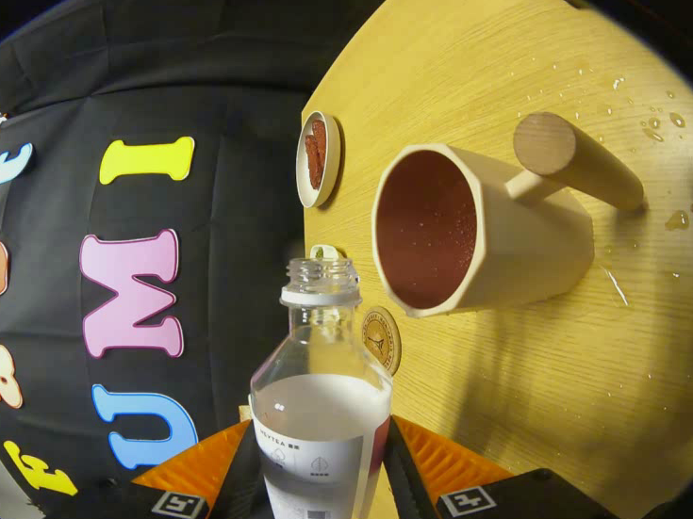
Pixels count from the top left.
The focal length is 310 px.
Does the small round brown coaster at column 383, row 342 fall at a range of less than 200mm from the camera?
No.

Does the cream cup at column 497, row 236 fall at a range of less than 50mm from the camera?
No.

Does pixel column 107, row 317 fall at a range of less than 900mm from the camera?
Yes.

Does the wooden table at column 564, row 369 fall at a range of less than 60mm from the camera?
No.

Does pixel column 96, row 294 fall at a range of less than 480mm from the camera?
No.

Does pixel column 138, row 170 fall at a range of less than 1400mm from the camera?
Yes.

